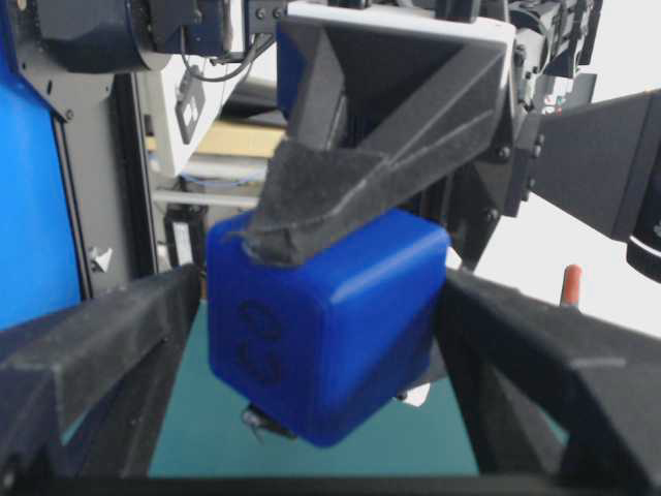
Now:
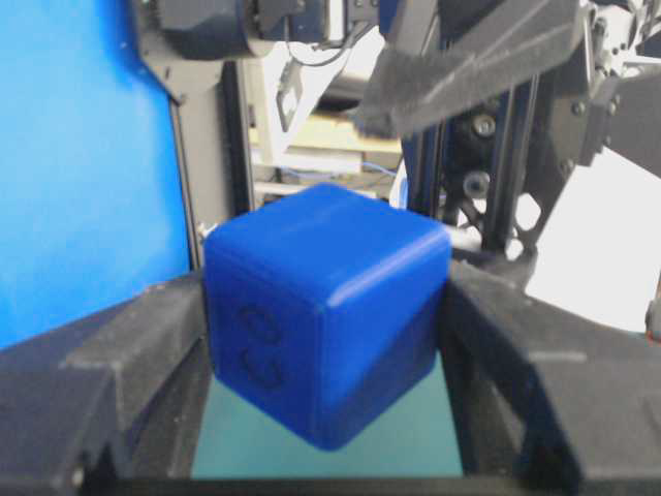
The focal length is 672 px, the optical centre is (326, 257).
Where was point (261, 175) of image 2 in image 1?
[163, 182]
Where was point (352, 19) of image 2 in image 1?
[254, 30]
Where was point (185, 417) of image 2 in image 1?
moved
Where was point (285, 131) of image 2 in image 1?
[187, 142]
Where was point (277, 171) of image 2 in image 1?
[180, 178]
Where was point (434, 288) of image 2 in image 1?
moved
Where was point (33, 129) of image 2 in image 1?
out of view
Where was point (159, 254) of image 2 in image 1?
[45, 284]
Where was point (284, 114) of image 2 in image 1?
[185, 124]
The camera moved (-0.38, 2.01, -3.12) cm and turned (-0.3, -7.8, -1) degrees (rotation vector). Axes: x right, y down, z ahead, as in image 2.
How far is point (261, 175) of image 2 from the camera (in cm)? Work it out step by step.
In image 1: (163, 182)
Lens distortion: small
Without the rotation = (163, 182) rotated by (0.3, 7.8, 1) degrees = (259, 178)
Disparity in y = 178 - 175 = 3 px, too small to triangulate
Depth ≈ 264.9 cm
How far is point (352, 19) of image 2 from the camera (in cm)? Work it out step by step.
In image 1: (254, 30)
Lens distortion: small
Without the rotation = (254, 30) rotated by (0.3, 7.8, 1) degrees = (350, 27)
Disparity in y = 27 - 19 = 8 px, too small to triangulate
Depth ≈ 57.9 cm
